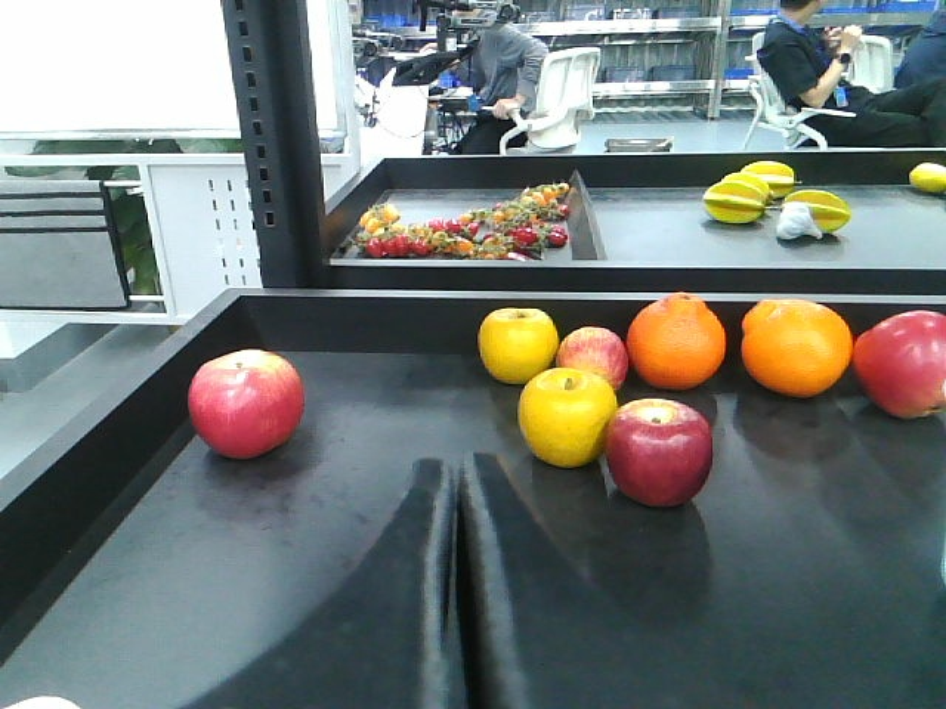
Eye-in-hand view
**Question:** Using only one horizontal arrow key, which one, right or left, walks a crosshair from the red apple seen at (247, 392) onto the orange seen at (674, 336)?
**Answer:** Right.

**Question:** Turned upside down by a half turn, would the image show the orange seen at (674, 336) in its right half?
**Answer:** No.

